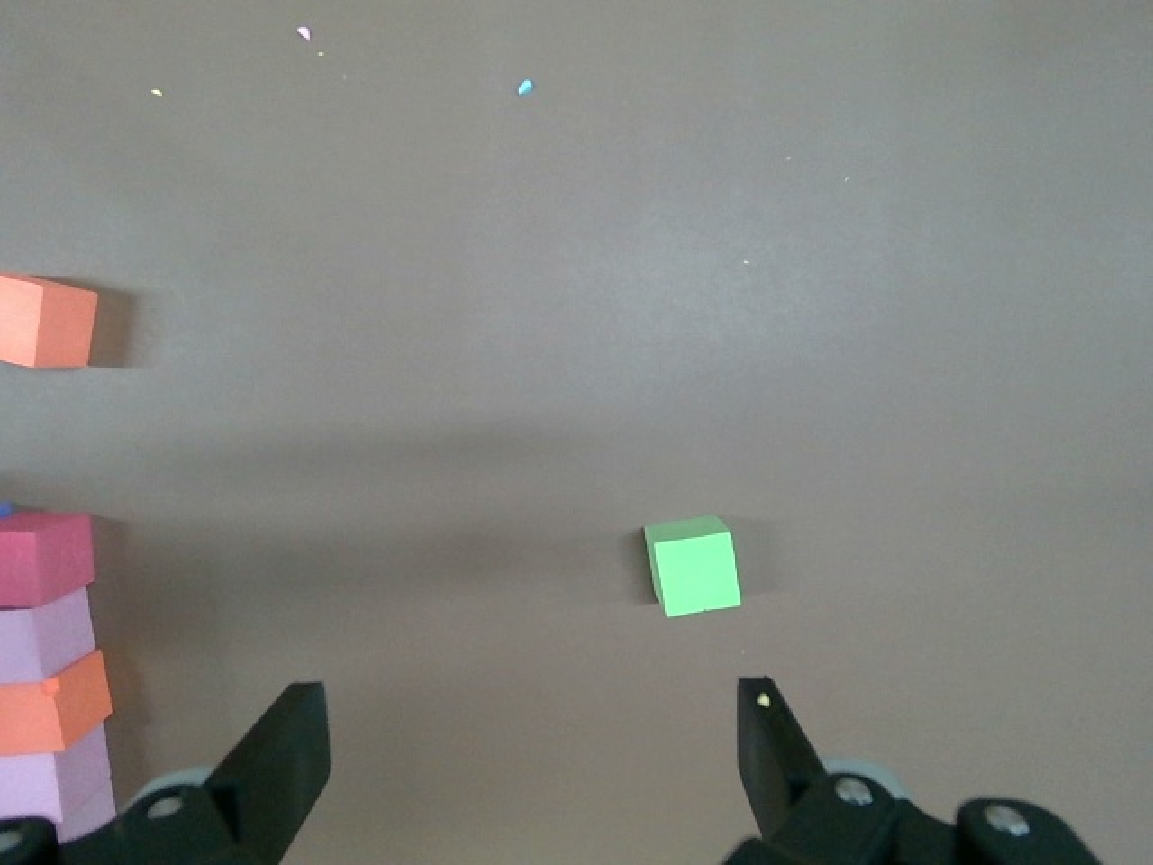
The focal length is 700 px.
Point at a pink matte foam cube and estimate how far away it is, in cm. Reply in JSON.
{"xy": [42, 784], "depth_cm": 55.0}
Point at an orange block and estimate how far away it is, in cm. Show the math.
Position in the image: (45, 716)
Endpoints: (43, 681), (67, 747)
Size in pixels = sqrt((67 - 43)^2 + (747 - 681)^2) = 70 px
Real size ≈ 5.8 cm
Distance from the camera = focal length * real size / size in pixels = 700 * 5.8 / 70 = 58.0 cm
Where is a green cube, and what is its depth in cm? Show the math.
Position in the image: (690, 550)
Endpoints: (686, 521), (701, 610)
Size in pixels = sqrt((701 - 686)^2 + (610 - 521)^2) = 90 px
Real size ≈ 7.0 cm
Distance from the camera = focal length * real size / size in pixels = 700 * 7.0 / 90 = 54.4 cm
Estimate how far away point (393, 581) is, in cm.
59.3
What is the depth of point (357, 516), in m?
0.586
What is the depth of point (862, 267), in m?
0.563
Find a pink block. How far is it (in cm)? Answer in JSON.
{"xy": [45, 638], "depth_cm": 54.1}
